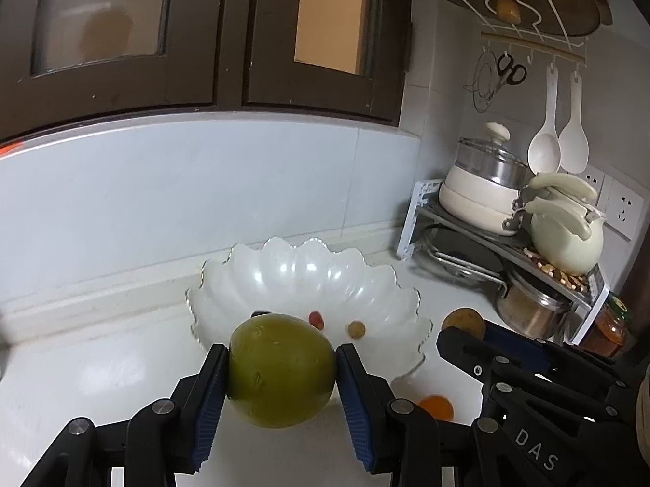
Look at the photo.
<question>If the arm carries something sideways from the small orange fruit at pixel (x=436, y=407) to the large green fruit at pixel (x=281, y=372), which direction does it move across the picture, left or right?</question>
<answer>Left</answer>
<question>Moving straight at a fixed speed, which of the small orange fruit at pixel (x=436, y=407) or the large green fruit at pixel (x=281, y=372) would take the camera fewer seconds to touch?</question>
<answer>The large green fruit</answer>
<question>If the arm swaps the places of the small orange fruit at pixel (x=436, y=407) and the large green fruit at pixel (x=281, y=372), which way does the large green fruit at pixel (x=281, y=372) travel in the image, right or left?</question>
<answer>Right</answer>
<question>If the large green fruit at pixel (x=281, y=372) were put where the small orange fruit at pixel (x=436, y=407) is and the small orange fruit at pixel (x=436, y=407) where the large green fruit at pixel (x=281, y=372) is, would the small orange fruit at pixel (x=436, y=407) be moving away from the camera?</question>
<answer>No</answer>
